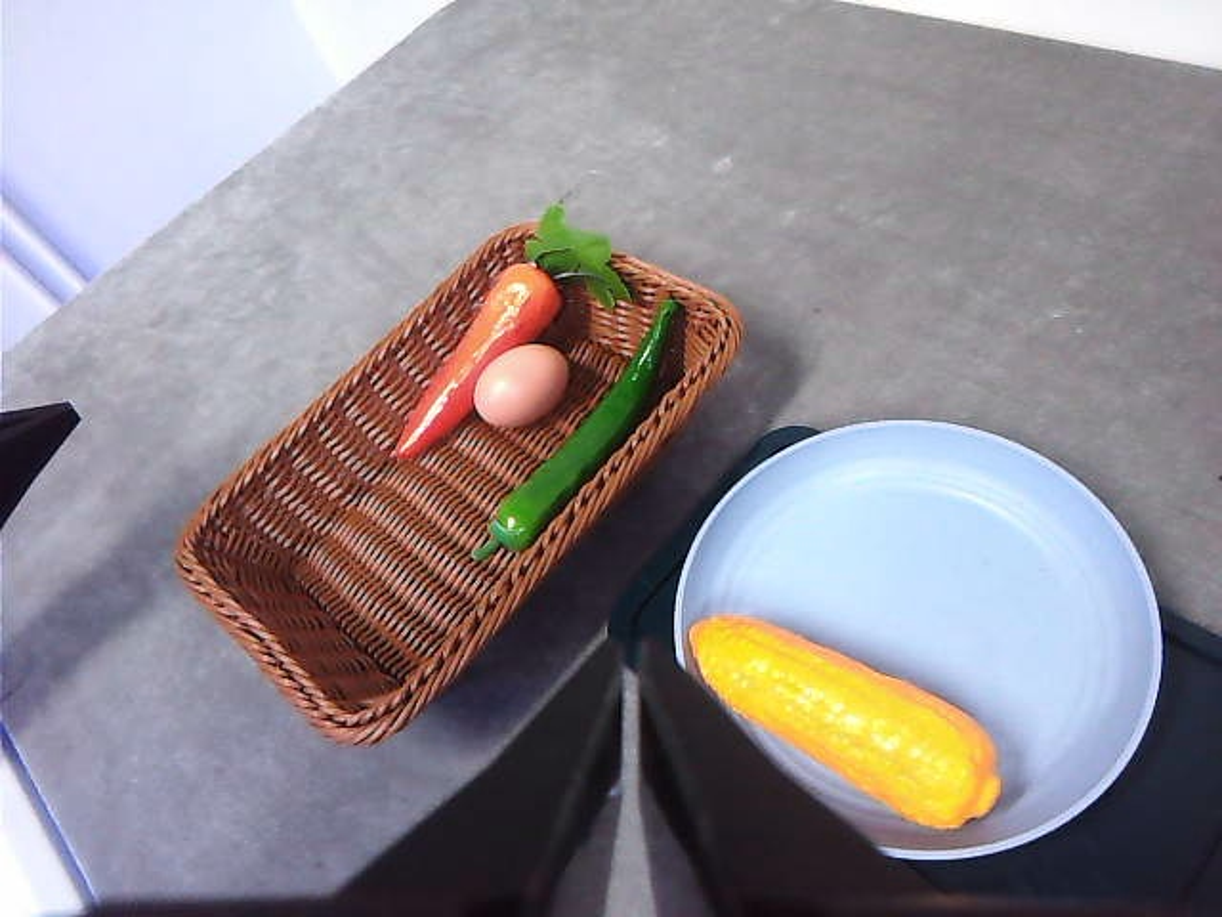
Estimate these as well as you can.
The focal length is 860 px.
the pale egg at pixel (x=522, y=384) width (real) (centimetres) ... 5.3
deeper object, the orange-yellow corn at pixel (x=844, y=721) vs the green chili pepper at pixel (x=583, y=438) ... green chili pepper
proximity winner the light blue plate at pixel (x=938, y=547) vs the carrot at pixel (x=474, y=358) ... light blue plate
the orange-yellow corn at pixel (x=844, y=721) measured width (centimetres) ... 4.3
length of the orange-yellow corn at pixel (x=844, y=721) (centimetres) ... 13.6
